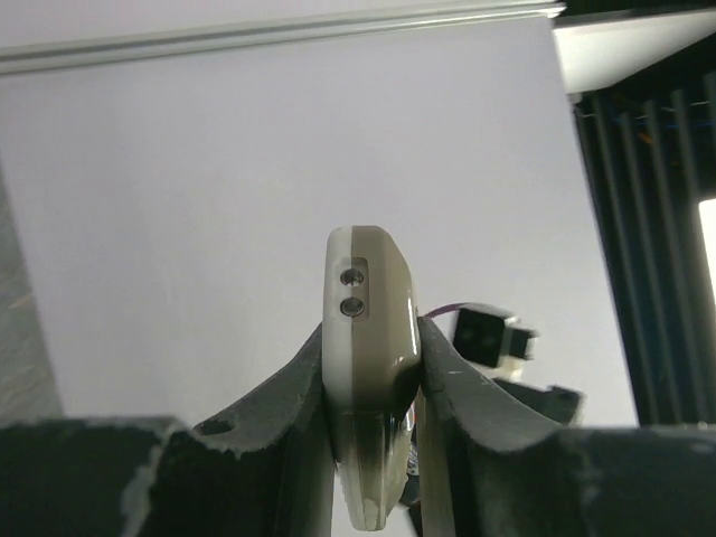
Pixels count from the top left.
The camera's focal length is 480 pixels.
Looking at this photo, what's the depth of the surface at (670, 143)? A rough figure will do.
2108 mm

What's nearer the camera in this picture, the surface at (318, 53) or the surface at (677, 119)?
the surface at (318, 53)

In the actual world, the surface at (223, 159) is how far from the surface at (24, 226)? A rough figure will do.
289 mm

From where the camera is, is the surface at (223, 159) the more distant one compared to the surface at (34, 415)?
yes

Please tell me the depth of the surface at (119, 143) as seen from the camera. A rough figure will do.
742 mm

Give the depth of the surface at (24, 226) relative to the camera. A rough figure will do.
694 mm

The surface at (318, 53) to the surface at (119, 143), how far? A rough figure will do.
342 mm

